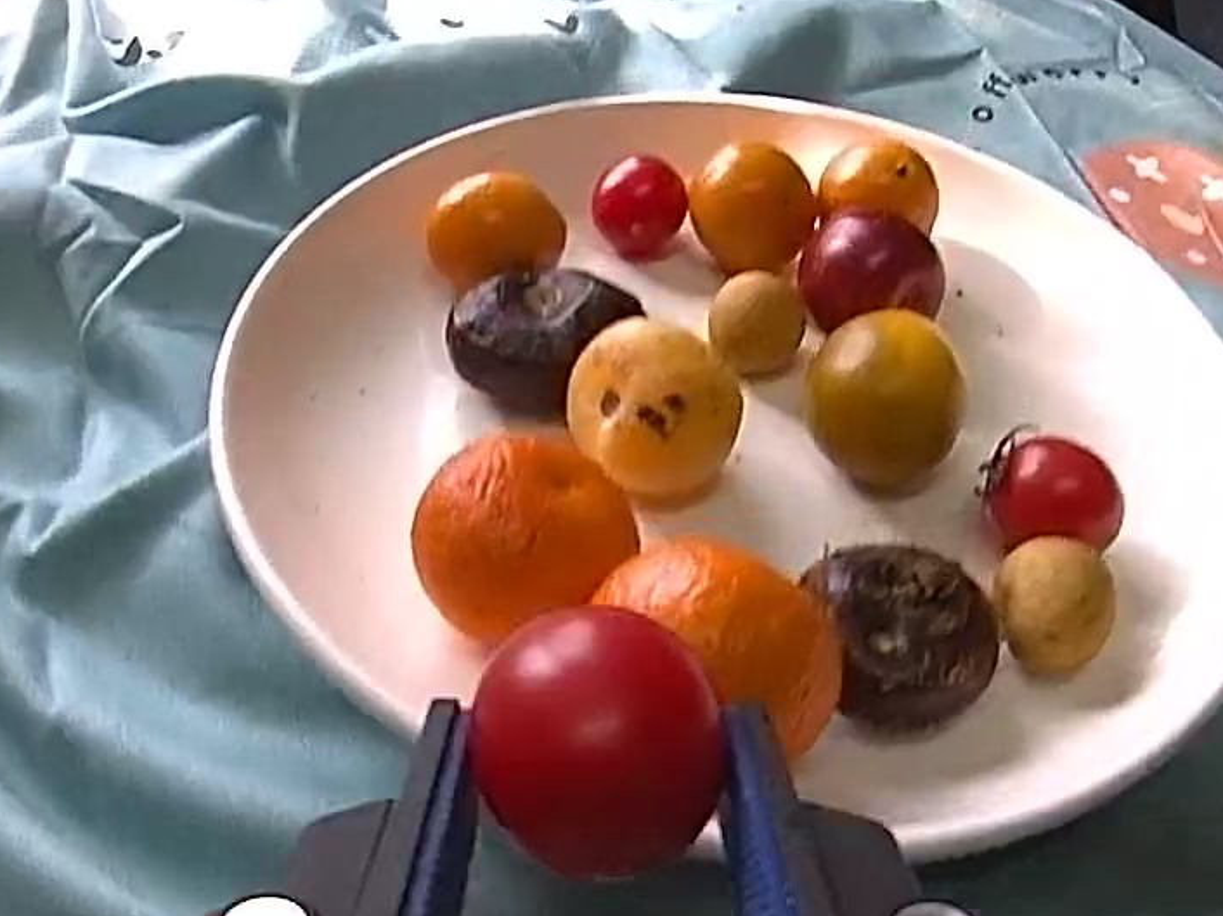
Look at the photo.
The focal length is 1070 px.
Can I get the width of the red cherry tomato located at column 596, row 745? No need to be exact. -> 3 cm
Which object lies further away from the lens, the white plate or the red cherry tomato located at column 596, row 745? -> the white plate
Estimate the distance that separates the white plate located at column 336, row 400 and the red cherry tomato located at column 596, row 745. No need to be exact. -> 17 cm
